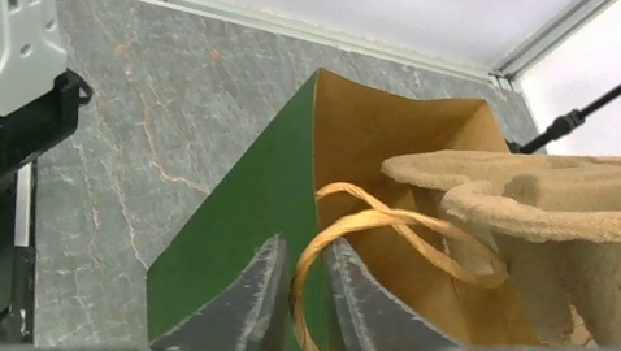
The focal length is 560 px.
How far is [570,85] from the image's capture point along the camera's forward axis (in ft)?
2.86

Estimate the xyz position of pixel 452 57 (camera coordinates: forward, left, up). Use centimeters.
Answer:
(91.6, -23.1, 19.1)

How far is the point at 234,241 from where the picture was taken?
0.29m

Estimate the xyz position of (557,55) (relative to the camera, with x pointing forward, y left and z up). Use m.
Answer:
(0.891, -0.393, 0.191)

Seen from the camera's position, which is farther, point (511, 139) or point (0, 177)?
point (511, 139)

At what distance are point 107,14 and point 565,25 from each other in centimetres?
67.0

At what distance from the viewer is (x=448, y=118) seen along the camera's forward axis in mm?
296

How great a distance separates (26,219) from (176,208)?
11.8cm

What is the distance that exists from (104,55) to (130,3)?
79 millimetres

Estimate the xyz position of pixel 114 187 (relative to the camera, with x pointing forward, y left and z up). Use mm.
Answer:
(467, 163, -10)

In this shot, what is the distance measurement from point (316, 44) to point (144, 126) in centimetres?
26.8

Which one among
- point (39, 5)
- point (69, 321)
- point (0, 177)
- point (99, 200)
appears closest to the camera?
point (39, 5)

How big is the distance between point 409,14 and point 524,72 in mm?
259

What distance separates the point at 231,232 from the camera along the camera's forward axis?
293mm

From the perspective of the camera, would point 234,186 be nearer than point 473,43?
Yes

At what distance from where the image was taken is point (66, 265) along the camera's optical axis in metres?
0.42

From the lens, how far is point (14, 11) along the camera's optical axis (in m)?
0.25

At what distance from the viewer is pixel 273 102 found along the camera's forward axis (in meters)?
0.61

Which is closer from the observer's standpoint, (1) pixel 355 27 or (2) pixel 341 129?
(2) pixel 341 129

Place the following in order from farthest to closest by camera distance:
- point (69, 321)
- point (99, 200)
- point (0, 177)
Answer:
point (99, 200) → point (69, 321) → point (0, 177)

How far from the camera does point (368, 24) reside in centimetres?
80.3

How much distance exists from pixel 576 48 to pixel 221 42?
56.9cm

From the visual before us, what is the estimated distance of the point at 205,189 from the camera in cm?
51.2
